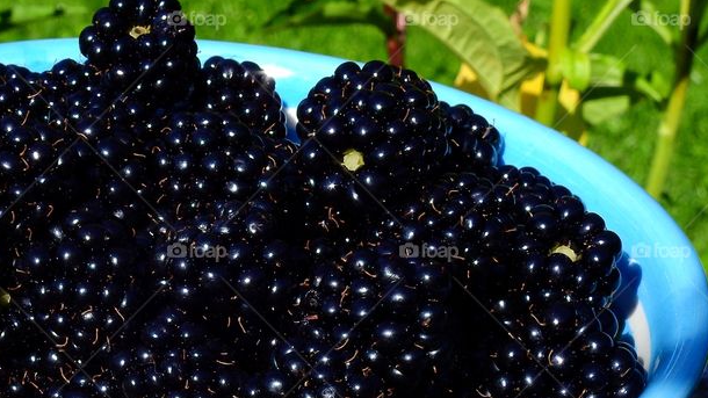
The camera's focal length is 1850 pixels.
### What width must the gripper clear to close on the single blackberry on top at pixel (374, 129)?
It measures about 0.9 in.

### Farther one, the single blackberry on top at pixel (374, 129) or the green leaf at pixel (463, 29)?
The green leaf, I'd say.

